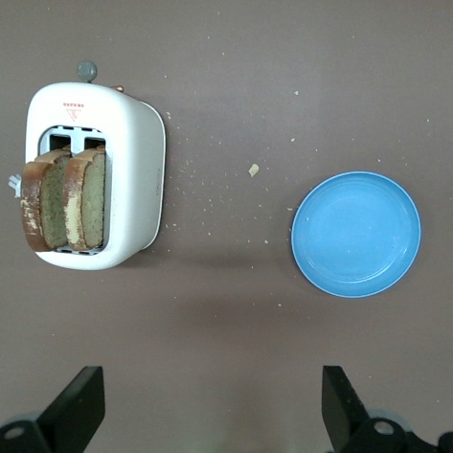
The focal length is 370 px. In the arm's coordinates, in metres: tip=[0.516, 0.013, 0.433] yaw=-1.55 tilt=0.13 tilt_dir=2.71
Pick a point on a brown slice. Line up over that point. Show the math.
Brown slice: at (44, 172)
Where the gripper would land: (247, 216)
Gap right in the image ≈ -0.199 m
Gap up in the image ≈ 0.082 m
Image right, in the arm's axes = (cos(yaw), sin(yaw)) = (cos(-1.55), sin(-1.55)) = (0.021, -1.000)
Image up, in the arm's axes = (-sin(yaw), cos(yaw)) = (1.000, 0.021)
Move = gap right × image right + gap up × image up = -0.199 × (0.021, -1.000) + 0.082 × (1.000, 0.021) = (0.078, 0.201) m
Goal = tip + move = (0.516, 0.013) + (0.078, 0.201) = (0.594, 0.214) m
Distance to move = √(0.078² + 0.201²) = 0.216 m
Lined up before the move (within 0.02 m)? 0.216 ≥ 0.02, so no
